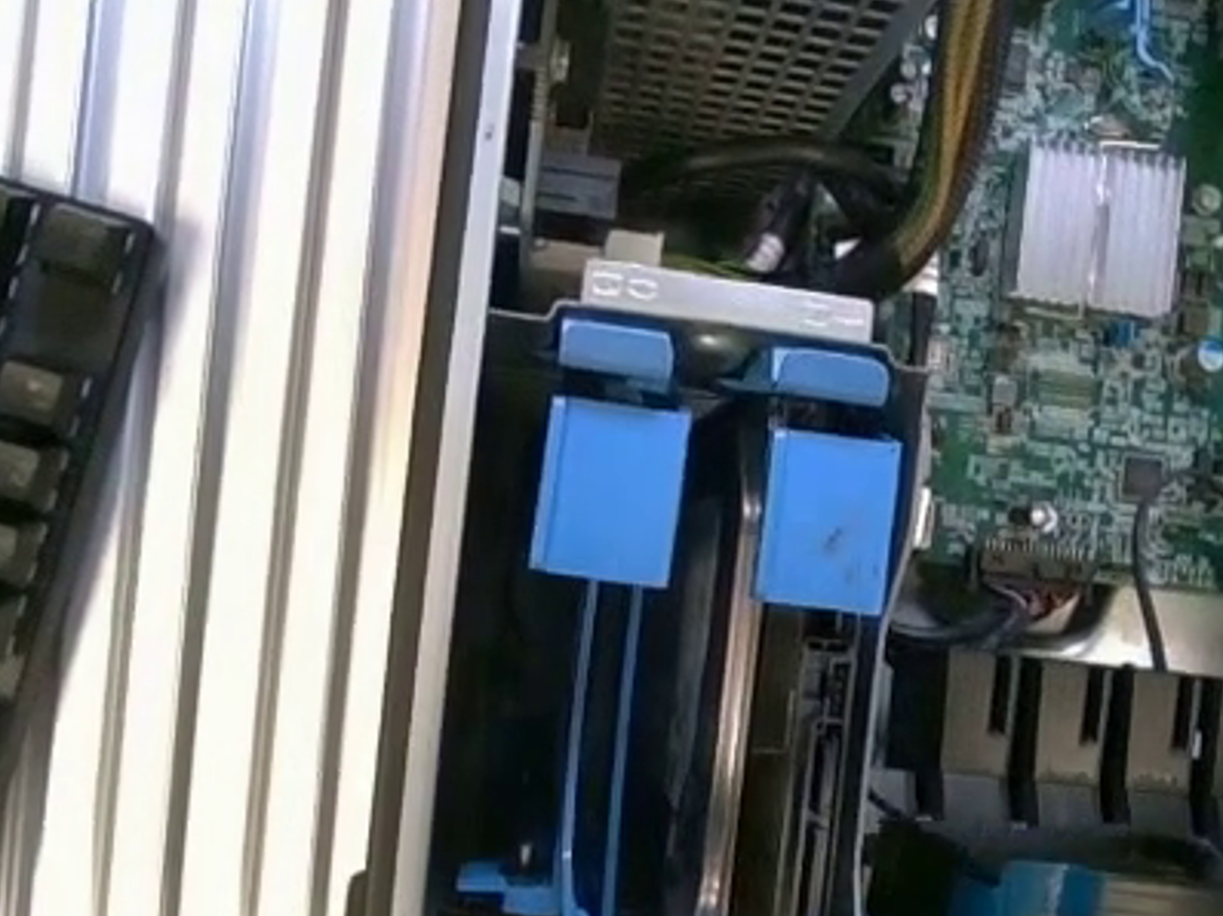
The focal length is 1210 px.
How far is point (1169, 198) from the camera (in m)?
0.321
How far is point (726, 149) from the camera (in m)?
0.236
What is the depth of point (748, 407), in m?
0.190
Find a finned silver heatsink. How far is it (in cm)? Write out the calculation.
Position in the image: (1098, 213)
Opposite edges: (1011, 222), (1179, 237)
Size in pixels = √((1179 - 1011)² + (237 - 222)²) = 169 px
Physical size ≈ 4.7 cm
Depth = focal length × physical size / size in pixels = 1210 × 4.7 / 169 = 33.7 cm
